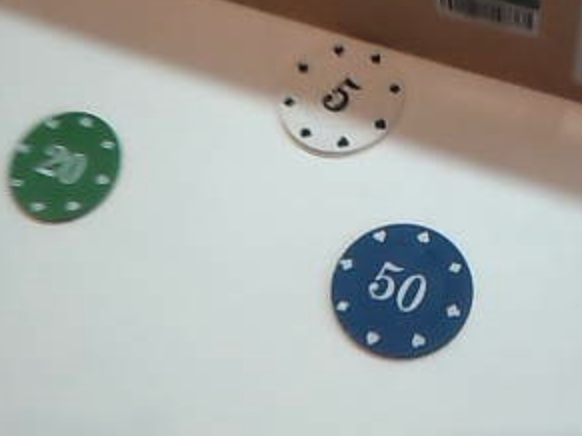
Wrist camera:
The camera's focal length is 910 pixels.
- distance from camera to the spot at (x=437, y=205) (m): 0.257
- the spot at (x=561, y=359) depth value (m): 0.236
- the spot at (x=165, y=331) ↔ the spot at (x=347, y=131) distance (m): 0.079
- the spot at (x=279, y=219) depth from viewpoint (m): 0.266
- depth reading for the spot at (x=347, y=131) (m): 0.270
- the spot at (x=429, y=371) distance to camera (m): 0.242
